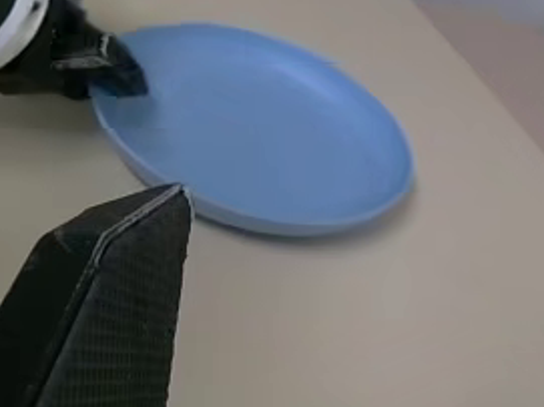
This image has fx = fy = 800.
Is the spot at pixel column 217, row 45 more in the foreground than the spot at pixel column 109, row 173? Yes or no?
no
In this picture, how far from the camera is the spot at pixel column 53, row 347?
6.7cm
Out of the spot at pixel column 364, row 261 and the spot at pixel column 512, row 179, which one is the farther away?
the spot at pixel column 512, row 179
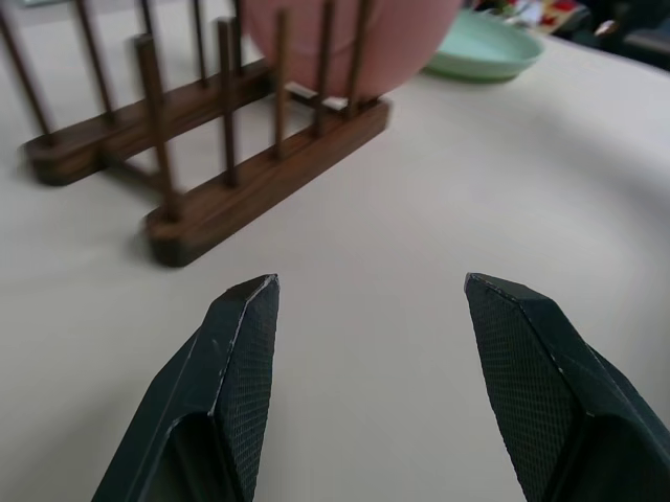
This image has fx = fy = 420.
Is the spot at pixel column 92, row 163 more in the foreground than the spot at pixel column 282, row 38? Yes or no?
no
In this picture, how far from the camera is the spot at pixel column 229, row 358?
6.6cm
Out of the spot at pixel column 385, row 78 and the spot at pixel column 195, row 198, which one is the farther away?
the spot at pixel column 385, row 78
